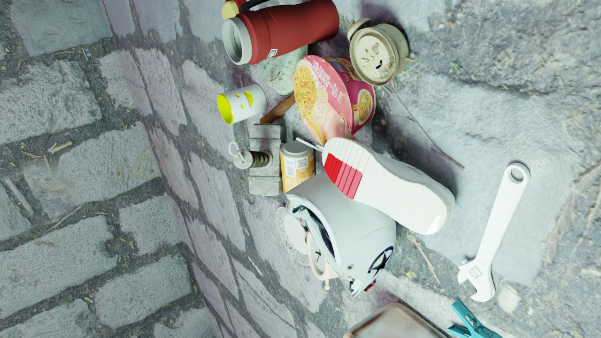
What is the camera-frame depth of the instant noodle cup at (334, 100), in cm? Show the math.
Opposite edges: (324, 57), (324, 144)
Real span parallel to the image plane ≈ 16.3 cm
Span in pixels = 144 - 57 = 87 px
Focal length ≈ 430 px
Distance = focal length · real span / span in pixels = 430 · 16.3 / 87 = 80.6 cm
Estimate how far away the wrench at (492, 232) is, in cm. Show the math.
Opposite edges: (515, 161), (473, 300)
Real span parallel to the image plane ≈ 22.0 cm
Span in pixels = √((515 - 473)² + (300 - 161)²) = 145 px
Distance = focal length · real span / span in pixels = 430 · 22.0 / 145 = 65.2 cm
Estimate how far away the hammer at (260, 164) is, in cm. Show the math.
Opposite edges: (256, 123), (256, 195)
Real span parallel to the image plane ≈ 16.0 cm
Span in pixels = 195 - 123 = 72 px
Distance = focal length · real span / span in pixels = 430 · 16.0 / 72 = 95.6 cm
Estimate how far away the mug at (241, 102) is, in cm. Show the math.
Opposite edges: (219, 111), (265, 95)
Real span parallel to the image plane ≈ 12.9 cm
Span in pixels = √((265 - 219)² + (111 - 95)²) = 49 px
Distance = focal length · real span / span in pixels = 430 · 12.9 / 49 = 113.2 cm
